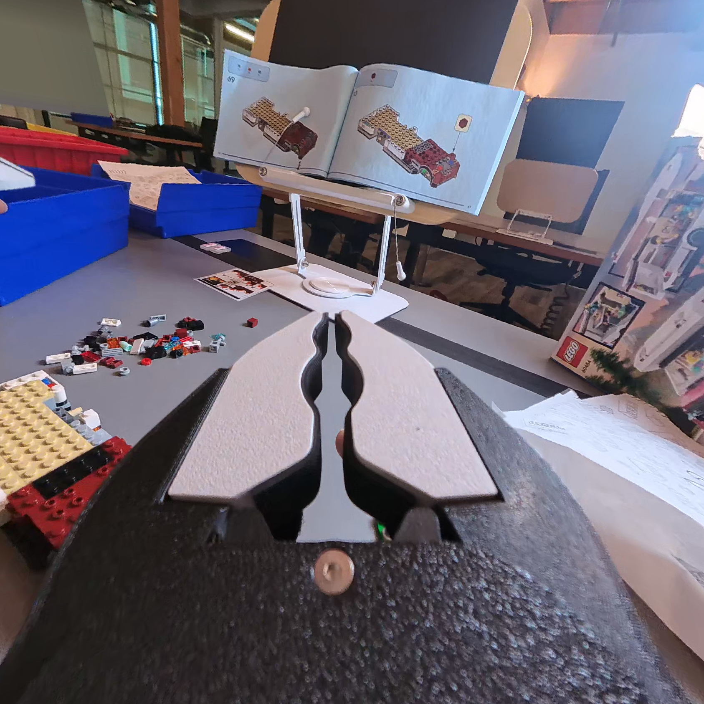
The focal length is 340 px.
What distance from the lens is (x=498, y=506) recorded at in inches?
2.56

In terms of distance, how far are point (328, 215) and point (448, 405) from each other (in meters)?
2.02

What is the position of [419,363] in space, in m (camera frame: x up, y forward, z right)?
(-0.003, 0.099, 0.019)

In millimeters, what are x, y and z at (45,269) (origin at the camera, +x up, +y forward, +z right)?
(99, 374, -364)

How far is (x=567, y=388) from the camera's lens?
374 millimetres

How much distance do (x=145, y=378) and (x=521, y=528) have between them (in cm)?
30.4

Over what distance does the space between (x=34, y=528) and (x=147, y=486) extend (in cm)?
15.1

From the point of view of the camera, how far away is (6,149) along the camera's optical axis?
58.8cm

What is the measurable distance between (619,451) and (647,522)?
0.05 meters

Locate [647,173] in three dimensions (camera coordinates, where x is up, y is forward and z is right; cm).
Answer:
(216.5, 415.6, 354.4)

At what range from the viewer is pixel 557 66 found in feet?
16.28

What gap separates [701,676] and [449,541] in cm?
23.0

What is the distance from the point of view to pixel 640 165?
165.67 inches

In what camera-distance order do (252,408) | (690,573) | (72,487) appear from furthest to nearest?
(690,573)
(72,487)
(252,408)

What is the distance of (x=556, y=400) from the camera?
344 millimetres

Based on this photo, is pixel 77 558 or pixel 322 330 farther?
pixel 322 330

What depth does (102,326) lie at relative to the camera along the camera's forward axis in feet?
1.06

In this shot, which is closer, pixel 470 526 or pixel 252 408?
pixel 470 526

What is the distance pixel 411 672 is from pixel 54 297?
486 millimetres

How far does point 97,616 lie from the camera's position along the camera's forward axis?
0.05 metres

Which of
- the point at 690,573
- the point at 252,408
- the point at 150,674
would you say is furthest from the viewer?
the point at 690,573

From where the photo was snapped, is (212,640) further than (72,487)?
No

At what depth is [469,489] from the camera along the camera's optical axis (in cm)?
6.7
